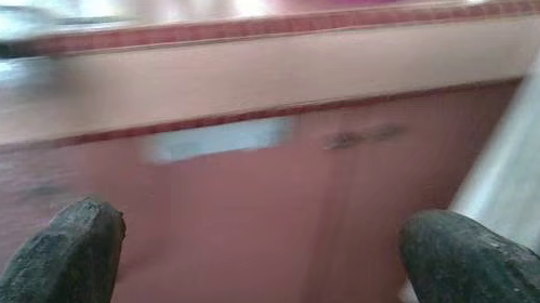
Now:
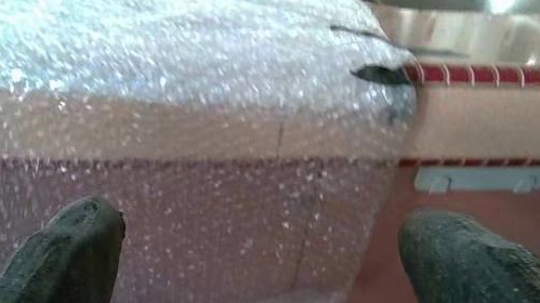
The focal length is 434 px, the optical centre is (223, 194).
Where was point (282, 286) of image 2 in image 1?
hidden
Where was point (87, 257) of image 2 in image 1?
on the gripper
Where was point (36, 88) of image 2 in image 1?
out of view
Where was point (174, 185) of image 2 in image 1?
out of view
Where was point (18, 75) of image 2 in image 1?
out of view
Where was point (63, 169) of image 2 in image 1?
out of view
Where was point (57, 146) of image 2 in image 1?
out of view
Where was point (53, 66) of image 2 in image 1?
out of view
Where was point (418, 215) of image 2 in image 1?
on the gripper
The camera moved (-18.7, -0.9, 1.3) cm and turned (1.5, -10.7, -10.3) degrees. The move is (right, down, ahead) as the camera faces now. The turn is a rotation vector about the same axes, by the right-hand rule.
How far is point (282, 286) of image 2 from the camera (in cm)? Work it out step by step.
In image 1: hidden, so can't triangulate
Estimated depth ≈ 44.4 cm
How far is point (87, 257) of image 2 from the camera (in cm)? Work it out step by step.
In image 1: it moves with the camera, so can't triangulate
Estimated depth ≈ 7.7 cm
